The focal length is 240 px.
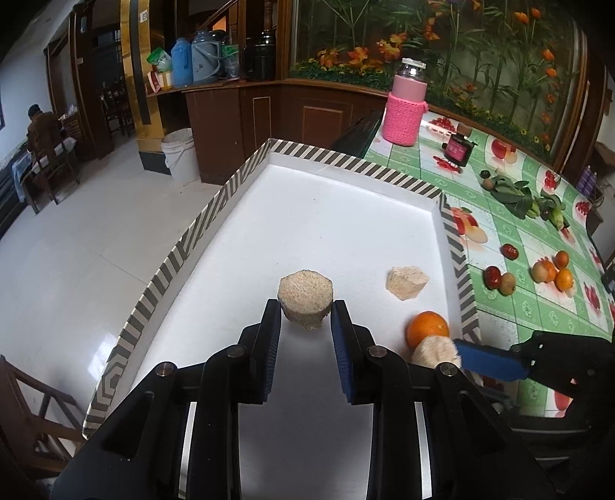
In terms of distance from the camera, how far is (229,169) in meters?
1.469

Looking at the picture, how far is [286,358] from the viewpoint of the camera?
145 mm

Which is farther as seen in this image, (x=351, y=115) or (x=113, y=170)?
(x=113, y=170)

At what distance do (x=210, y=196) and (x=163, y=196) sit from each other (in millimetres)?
393

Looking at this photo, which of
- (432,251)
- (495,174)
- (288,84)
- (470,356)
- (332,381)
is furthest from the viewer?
(288,84)

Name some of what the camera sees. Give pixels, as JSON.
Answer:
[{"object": "green fruit-print tablecloth", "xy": [511, 239]}]

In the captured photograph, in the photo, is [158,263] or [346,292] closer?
[346,292]

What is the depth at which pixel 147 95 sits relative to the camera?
3.780 ft

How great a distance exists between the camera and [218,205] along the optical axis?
0.187m

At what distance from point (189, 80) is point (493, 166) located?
1598 mm

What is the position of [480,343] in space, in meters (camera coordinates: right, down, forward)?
(0.125, 0.065, 0.125)

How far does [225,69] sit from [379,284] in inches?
60.73

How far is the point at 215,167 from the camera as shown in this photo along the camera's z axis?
1.491 m

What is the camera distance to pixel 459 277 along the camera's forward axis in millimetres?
178

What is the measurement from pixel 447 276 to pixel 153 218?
1.636m

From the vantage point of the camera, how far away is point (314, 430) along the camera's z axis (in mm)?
115

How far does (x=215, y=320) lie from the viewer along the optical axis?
15.2 cm

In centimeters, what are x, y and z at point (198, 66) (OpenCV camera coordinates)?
(-61.5, -106.6, 95.0)
